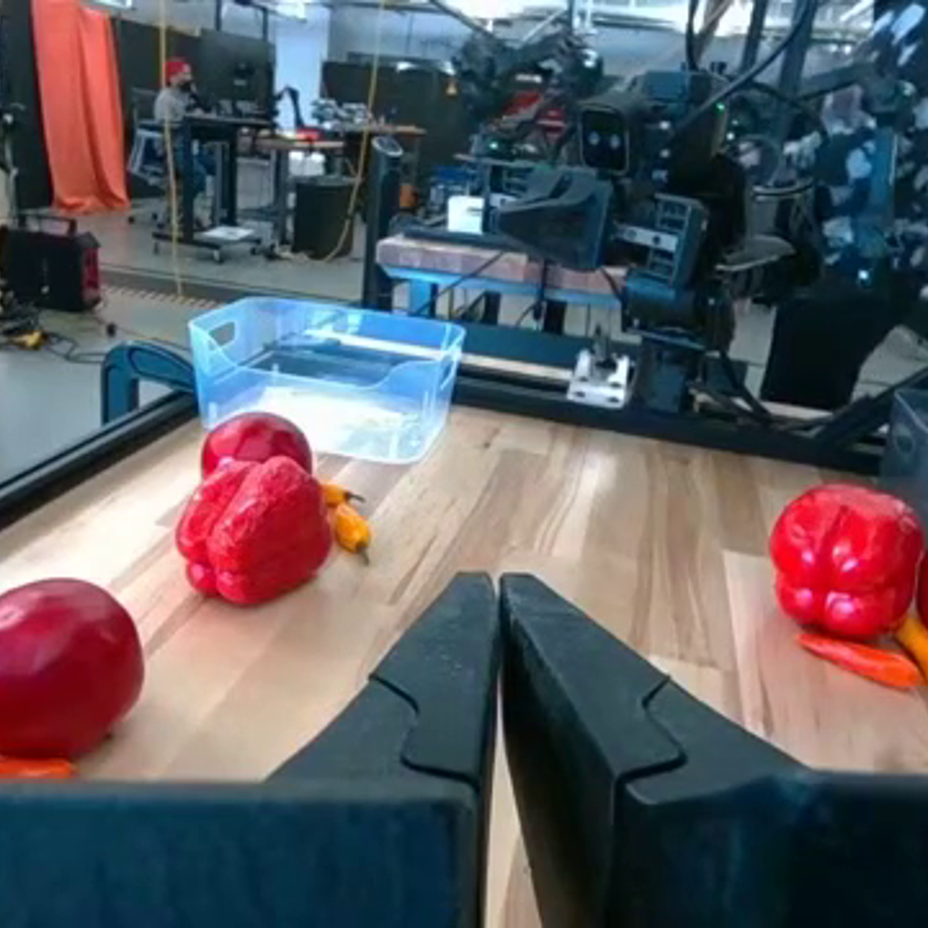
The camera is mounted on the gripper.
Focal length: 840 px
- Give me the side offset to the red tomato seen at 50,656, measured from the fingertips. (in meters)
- left: 0.144 m
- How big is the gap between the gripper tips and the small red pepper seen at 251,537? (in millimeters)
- 317 mm
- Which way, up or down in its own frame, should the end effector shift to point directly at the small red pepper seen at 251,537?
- down
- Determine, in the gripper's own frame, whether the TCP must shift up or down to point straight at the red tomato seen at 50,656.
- down
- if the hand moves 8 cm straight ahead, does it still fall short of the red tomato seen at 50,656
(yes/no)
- yes
